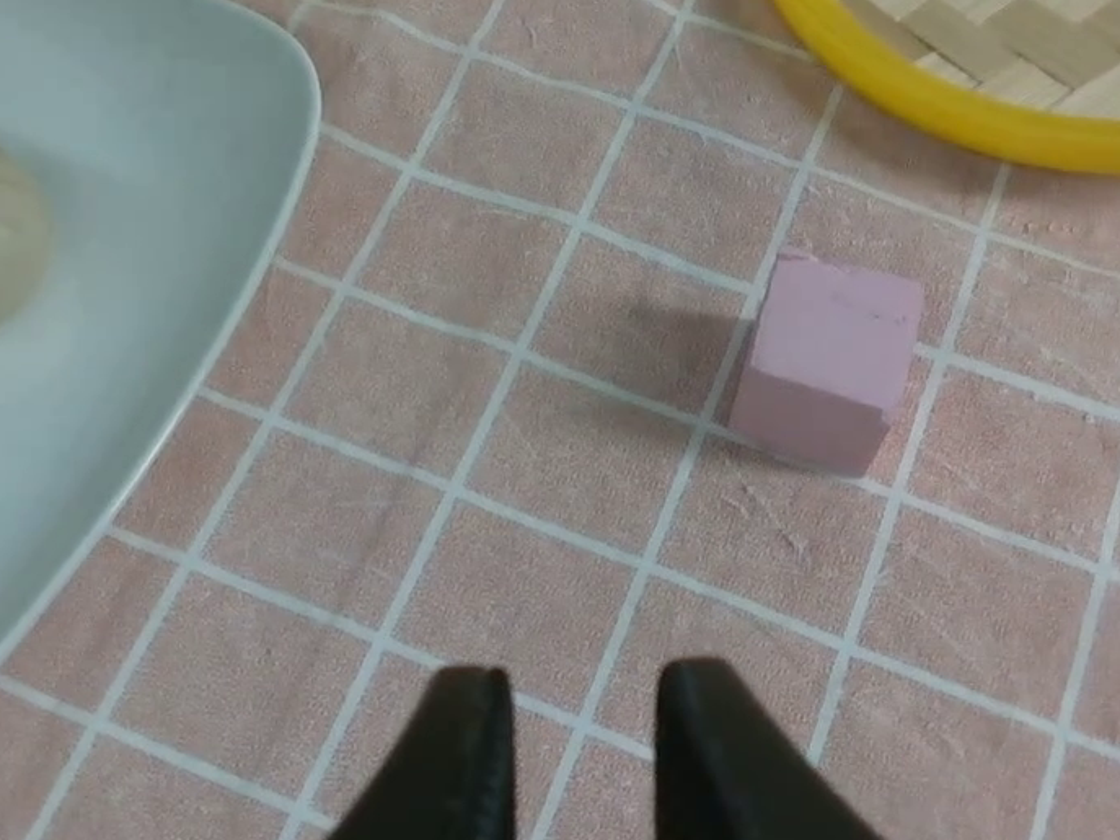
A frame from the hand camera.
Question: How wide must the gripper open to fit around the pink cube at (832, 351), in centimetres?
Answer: about 3.4 centimetres

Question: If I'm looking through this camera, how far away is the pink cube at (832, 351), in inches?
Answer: about 12.7 inches

